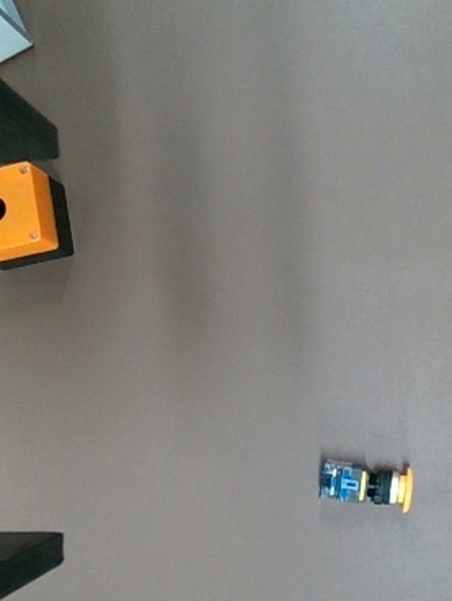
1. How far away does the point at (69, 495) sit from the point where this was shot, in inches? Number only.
23.4
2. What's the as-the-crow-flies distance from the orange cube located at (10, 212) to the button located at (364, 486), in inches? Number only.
15.2
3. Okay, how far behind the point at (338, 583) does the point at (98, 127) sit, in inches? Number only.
4.5
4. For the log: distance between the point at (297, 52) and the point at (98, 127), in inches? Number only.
7.9
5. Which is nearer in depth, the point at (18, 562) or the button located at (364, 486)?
point at (18, 562)
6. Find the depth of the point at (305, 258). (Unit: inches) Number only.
22.7
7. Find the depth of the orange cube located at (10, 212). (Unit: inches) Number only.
22.8
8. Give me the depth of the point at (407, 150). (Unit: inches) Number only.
22.5
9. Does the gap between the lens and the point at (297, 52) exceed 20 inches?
yes
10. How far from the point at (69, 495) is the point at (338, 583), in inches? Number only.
10.5
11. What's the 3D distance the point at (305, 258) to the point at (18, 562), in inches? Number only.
18.8
